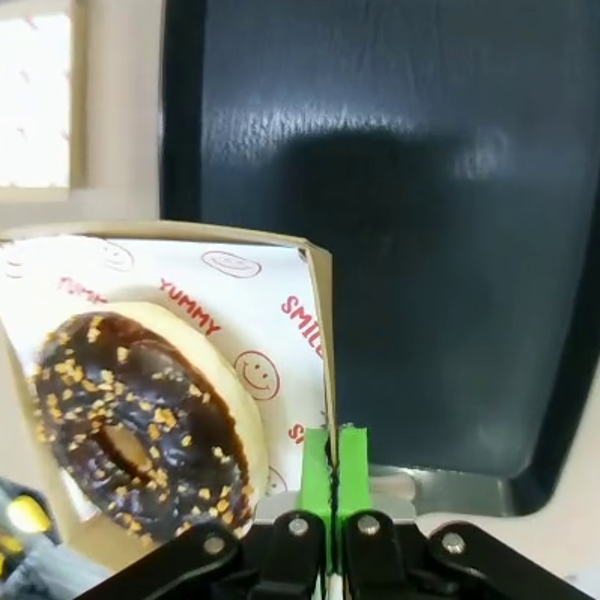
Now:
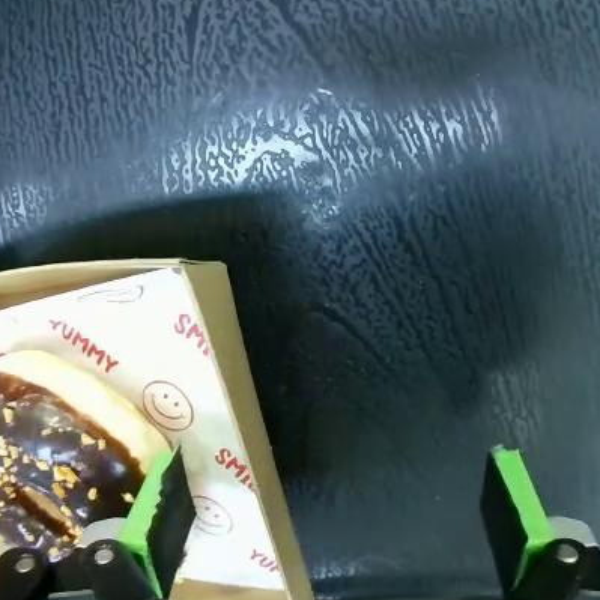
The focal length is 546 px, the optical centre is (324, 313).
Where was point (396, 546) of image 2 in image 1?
[375, 429]
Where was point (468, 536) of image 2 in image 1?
[413, 431]
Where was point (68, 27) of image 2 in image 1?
[285, 133]
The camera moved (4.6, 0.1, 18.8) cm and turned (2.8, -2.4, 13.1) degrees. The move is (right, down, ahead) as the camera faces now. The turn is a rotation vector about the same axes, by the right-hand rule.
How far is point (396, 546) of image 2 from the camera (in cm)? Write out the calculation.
Match in image 1: (375, 429)
Lens distortion: too large to triangulate
Depth by eye ≈ 19.8 cm
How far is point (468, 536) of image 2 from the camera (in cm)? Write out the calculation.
Match in image 1: (413, 431)
Lens distortion: too large to triangulate
Depth by eye ≈ 19.2 cm
